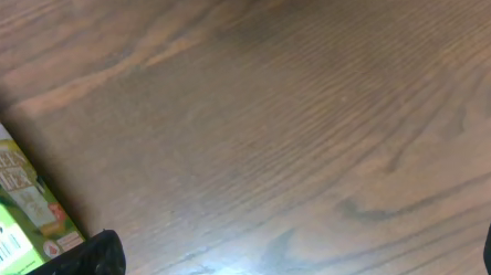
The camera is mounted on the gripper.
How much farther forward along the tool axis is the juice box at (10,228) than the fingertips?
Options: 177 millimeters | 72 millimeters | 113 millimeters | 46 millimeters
113 millimeters
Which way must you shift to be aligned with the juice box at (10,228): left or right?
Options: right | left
left
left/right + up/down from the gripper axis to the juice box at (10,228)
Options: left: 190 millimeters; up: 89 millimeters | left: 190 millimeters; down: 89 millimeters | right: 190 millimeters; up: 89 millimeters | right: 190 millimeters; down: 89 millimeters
left: 190 millimeters; down: 89 millimeters
